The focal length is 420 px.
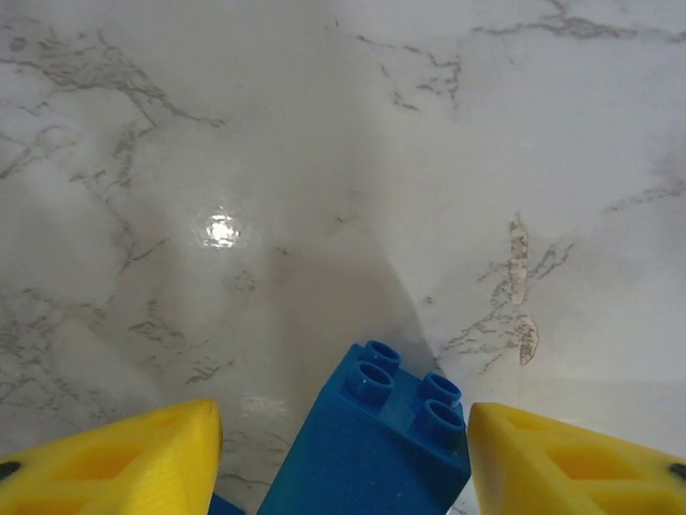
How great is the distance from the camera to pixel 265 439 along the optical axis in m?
0.120

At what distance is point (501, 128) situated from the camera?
99 mm

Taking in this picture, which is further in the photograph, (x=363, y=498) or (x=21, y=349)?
(x=21, y=349)

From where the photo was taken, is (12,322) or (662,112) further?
(12,322)

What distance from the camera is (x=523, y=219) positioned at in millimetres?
100

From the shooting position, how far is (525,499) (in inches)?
2.61

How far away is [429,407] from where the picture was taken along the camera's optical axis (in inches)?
3.31

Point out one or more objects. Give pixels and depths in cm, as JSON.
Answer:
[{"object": "glossy blue lego brick", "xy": [370, 451], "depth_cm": 7.9}]

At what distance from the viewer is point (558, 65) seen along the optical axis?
0.095m

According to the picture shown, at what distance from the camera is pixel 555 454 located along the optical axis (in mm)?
70

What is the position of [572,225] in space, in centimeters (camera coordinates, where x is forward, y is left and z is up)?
(9.7, -5.3, 0.8)

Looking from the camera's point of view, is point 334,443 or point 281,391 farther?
point 281,391

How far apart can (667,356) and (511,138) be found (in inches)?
2.41

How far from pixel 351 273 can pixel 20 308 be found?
0.110 m

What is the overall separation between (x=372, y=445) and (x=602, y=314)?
62 mm

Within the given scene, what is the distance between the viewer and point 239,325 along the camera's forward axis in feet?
0.389

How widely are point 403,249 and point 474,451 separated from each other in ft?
0.159

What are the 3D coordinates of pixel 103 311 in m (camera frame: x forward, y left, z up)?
(0.128, 0.073, -0.015)
